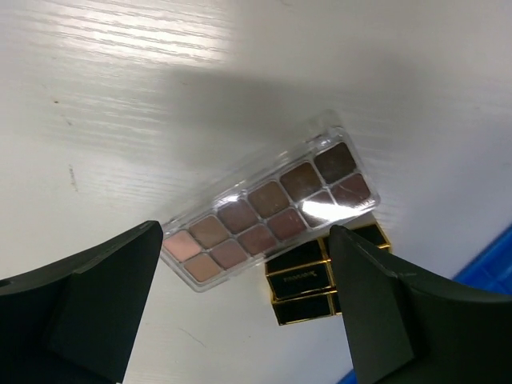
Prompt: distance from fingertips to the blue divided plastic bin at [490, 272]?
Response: about 0.165 m

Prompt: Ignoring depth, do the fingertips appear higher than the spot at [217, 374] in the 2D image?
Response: yes

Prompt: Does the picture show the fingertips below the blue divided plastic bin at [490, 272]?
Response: no

